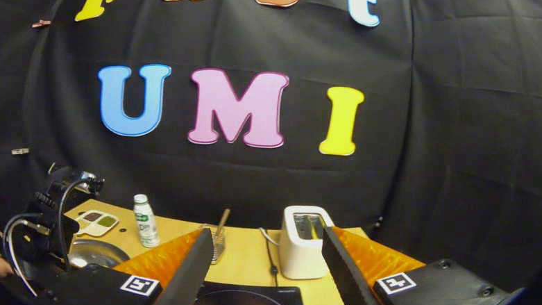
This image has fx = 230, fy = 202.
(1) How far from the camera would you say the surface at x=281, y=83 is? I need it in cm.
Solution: 86.4 cm
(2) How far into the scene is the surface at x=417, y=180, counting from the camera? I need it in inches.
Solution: 35.9 in
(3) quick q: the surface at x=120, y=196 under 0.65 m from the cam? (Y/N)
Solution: N
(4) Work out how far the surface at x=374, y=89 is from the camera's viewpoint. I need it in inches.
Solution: 36.3 in
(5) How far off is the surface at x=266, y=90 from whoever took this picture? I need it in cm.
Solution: 86.2 cm
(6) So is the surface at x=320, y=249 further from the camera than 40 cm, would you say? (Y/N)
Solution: Y
